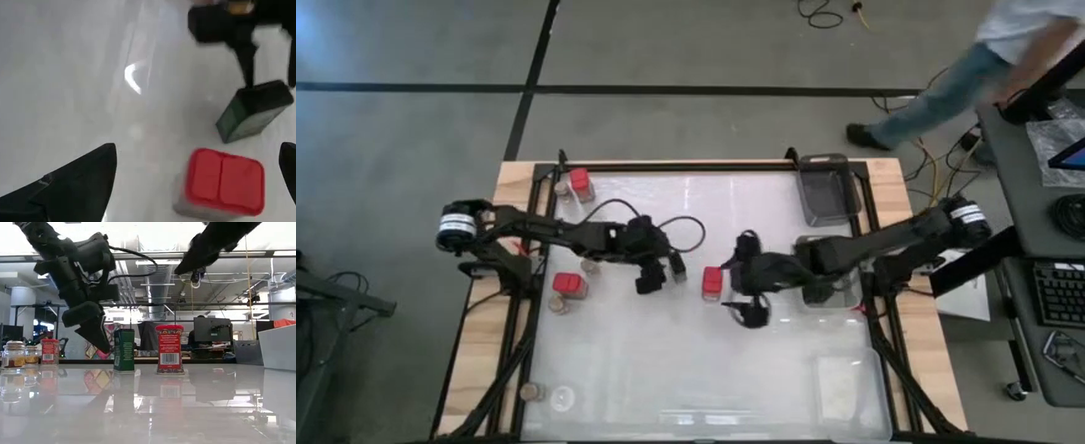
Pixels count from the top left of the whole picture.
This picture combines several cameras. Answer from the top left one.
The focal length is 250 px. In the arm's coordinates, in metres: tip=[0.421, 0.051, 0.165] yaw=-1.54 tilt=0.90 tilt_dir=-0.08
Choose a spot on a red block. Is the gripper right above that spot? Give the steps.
Red block: pixel (220, 183)
Where the gripper would land: (168, 215)
Error right in the image ≈ 0.034 m
Error up in the image ≈ 0.013 m
Image right, in the arm's axes = (cos(yaw), sin(yaw)) = (cos(-1.54), sin(-1.54)) = (0.031, -1.000)
Image up, in the arm's axes = (-sin(yaw), cos(yaw)) = (1.000, 0.031)
Move = error right × image right + error up × image up = 0.034 × (0.031, -1.000) + 0.013 × (1.000, 0.031) = (0.014, -0.034) m
Goal = tip + move = (0.421, 0.051) + (0.014, -0.034) = (0.435, 0.017) m
Distance to move = √(0.014² + (-0.034)²) = 0.037 m
Lined up (within 0.02 m)? 0.037 ≥ 0.02, so no
